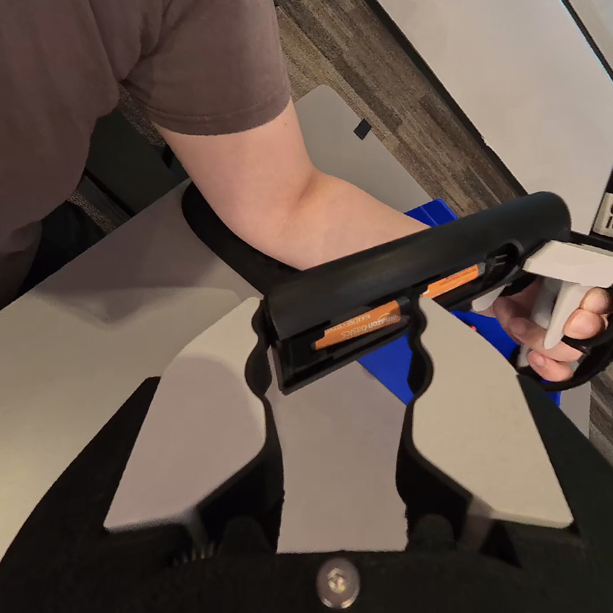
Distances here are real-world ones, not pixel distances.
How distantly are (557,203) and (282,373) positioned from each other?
16.0 cm

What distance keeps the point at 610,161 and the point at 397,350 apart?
2797 mm

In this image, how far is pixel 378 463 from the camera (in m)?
0.400

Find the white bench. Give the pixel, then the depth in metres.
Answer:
(18, 358), 0.288 metres

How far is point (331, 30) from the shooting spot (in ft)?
6.751

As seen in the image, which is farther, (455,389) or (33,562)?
(455,389)

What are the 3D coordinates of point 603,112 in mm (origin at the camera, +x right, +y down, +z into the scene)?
(1788, -1161, 2116)

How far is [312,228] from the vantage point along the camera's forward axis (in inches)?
13.93

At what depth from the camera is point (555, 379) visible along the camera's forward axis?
24.7 centimetres

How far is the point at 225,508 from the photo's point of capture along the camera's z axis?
67mm

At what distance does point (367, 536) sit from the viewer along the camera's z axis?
364mm

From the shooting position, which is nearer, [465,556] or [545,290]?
[465,556]

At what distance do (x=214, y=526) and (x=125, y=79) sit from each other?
0.305 m

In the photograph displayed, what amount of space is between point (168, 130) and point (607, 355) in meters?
0.356

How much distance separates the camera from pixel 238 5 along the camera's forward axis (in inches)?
9.47

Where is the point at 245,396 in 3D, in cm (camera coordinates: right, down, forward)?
(-1.3, 2.1, 8.7)

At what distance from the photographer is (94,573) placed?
0.186ft

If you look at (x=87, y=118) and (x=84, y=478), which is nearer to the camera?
(x=84, y=478)

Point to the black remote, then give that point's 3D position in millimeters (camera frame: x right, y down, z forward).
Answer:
(404,281), at (38, -9, 137)
